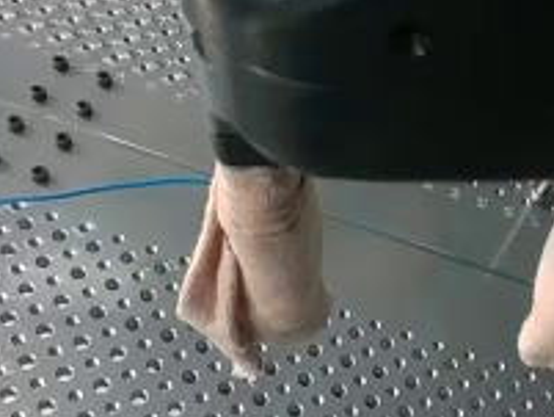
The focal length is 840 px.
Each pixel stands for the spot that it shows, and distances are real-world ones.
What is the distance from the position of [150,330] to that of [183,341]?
0.063 ft

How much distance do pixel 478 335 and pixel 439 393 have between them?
0.049 m

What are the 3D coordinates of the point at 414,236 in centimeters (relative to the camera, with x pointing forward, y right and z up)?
(54.3, 9.0, -1.8)

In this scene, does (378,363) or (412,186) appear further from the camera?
(412,186)

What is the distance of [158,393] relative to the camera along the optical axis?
1.478 ft

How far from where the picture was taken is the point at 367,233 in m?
0.538

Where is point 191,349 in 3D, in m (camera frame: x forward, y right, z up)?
(0.470, -0.047, -0.078)

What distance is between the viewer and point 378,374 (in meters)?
0.481

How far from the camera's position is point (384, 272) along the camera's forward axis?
1.710 ft

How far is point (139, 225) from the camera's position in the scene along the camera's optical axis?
0.517 meters

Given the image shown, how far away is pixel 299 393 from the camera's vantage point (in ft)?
1.514

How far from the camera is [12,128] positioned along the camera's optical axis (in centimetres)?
54.5

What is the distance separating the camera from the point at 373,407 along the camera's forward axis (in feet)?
1.534

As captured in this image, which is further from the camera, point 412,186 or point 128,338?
point 412,186

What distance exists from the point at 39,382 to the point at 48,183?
131 millimetres

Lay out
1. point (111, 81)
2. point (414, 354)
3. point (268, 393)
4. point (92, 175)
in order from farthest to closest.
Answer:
point (111, 81) → point (92, 175) → point (414, 354) → point (268, 393)

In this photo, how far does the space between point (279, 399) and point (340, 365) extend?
0.135 ft
